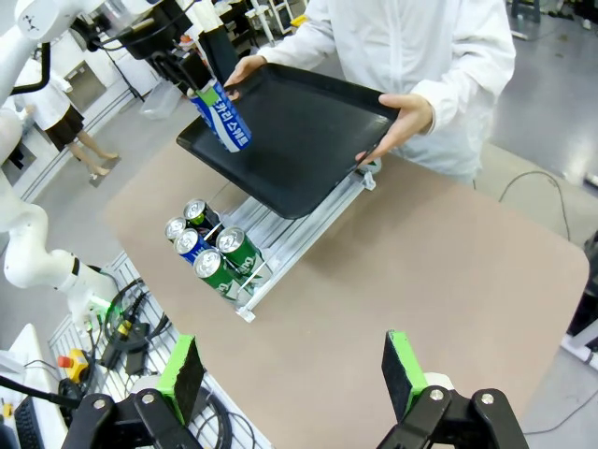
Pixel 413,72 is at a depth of 60.7 cm.
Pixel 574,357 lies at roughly 104.9 cm from the camera.
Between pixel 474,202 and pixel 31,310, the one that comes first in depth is pixel 474,202.
